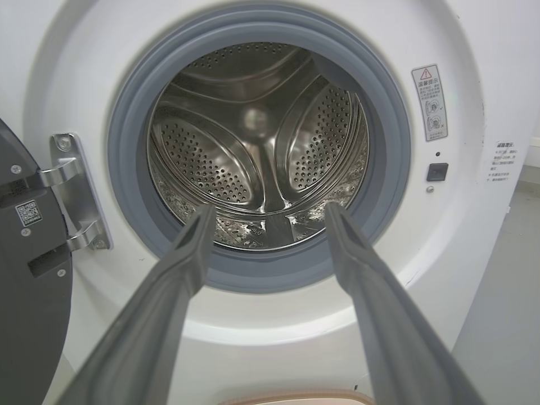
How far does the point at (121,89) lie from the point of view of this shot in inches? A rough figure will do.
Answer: Approximately 11 inches.
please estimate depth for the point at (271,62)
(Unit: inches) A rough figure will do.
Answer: Approximately 23 inches.
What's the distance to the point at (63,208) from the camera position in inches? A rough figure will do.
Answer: Approximately 12 inches.
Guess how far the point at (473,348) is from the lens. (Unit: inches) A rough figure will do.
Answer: Approximately 24 inches.
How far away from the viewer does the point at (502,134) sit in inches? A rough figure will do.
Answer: Approximately 11 inches.
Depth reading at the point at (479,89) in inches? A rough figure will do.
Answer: Approximately 11 inches.
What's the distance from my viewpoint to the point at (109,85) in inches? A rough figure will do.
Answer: Approximately 10 inches.
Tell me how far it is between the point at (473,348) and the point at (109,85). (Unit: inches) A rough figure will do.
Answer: Approximately 33 inches.
